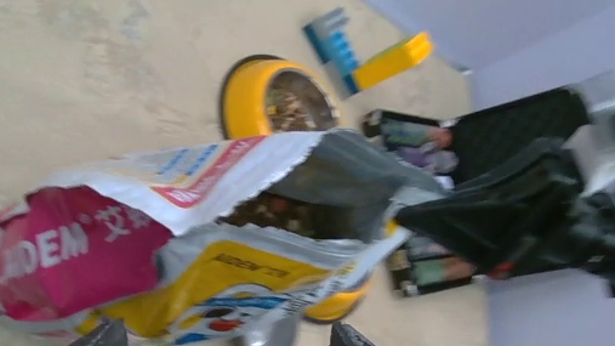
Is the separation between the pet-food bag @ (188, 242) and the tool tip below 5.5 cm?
No
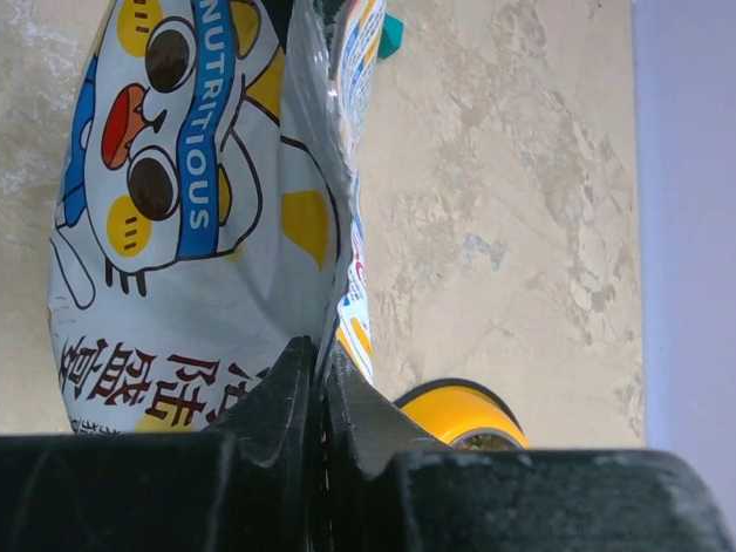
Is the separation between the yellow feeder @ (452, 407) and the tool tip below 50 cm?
Yes
